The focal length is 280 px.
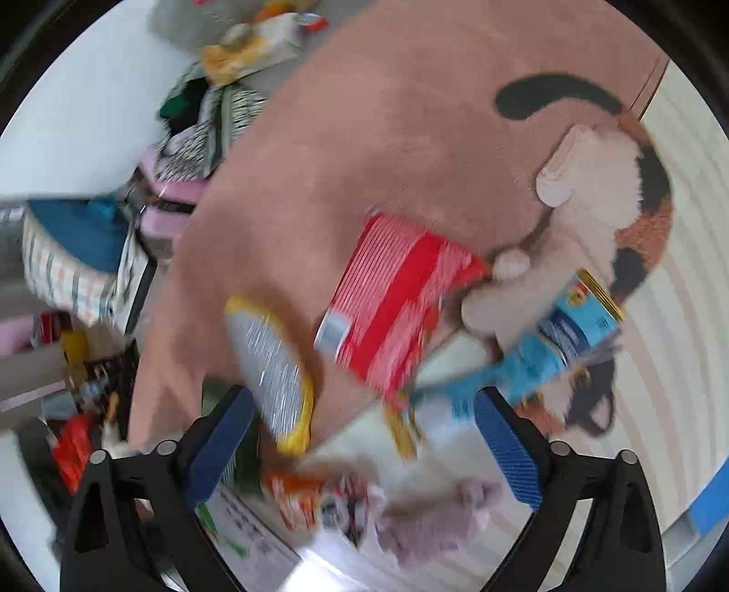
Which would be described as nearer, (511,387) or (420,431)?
(511,387)

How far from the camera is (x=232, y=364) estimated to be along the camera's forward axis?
26.3 cm

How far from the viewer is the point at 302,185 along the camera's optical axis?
20.9cm

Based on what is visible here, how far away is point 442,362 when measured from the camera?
0.196 metres

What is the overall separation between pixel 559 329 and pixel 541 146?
0.430 ft

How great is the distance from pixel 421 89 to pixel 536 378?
22.7 centimetres

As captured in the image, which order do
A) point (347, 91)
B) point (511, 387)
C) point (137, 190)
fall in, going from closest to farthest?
point (511, 387), point (347, 91), point (137, 190)

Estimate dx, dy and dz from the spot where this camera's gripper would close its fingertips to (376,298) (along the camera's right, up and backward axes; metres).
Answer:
(0.008, 0.043, -0.046)

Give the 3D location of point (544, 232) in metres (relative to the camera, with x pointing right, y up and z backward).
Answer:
(0.126, 0.053, -0.159)

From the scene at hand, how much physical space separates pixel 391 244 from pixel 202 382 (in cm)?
26.8

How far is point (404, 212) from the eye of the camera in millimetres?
189

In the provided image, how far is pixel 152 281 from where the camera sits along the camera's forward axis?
0.805 metres

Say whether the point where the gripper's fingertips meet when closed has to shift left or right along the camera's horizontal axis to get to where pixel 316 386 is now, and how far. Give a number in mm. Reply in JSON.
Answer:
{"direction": "left", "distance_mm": 39}

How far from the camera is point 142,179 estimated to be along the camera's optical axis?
612 mm

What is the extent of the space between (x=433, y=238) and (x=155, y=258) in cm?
97.5

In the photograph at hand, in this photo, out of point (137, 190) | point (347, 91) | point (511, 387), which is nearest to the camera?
point (511, 387)

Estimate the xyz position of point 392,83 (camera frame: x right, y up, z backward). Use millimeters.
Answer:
(25, 182, -172)

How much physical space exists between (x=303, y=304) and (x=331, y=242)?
5.4 centimetres

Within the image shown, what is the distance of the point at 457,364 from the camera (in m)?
0.193

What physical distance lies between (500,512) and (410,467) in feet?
0.363

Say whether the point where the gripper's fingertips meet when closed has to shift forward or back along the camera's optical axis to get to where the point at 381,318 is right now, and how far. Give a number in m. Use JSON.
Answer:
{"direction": "forward", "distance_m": 0.046}

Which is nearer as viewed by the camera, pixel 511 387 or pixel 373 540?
pixel 511 387

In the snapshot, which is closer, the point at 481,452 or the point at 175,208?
the point at 481,452

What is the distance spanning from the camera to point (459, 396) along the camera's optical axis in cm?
18.1

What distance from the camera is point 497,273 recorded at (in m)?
0.174

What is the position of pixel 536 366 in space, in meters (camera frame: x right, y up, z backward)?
(0.114, -0.038, -0.155)

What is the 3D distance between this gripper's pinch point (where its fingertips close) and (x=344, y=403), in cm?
10.8
